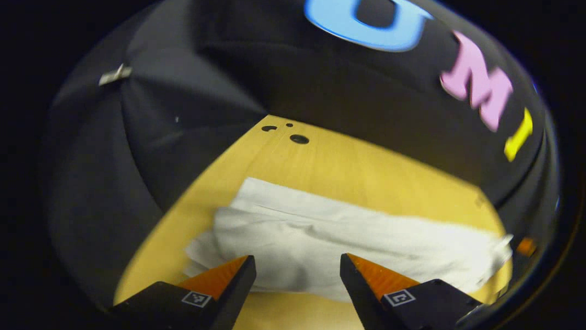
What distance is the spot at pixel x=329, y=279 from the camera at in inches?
From the lens, the spot at pixel x=329, y=279 is about 6.8 inches away.
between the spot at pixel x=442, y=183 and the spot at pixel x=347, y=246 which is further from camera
Comparing the spot at pixel x=442, y=183 with the spot at pixel x=347, y=246, the object at greater depth is the spot at pixel x=442, y=183.
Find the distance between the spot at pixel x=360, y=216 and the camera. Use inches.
The distance from the camera to the spot at pixel x=360, y=216 is 11.3 inches.
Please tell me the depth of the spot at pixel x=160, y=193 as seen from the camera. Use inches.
The estimated depth of the spot at pixel x=160, y=193 from the camera is 19.5 inches.
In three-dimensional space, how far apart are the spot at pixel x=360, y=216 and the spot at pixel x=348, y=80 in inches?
The estimated distance from the spot at pixel x=348, y=80 to the spot at pixel x=360, y=216 is 16.9 inches.
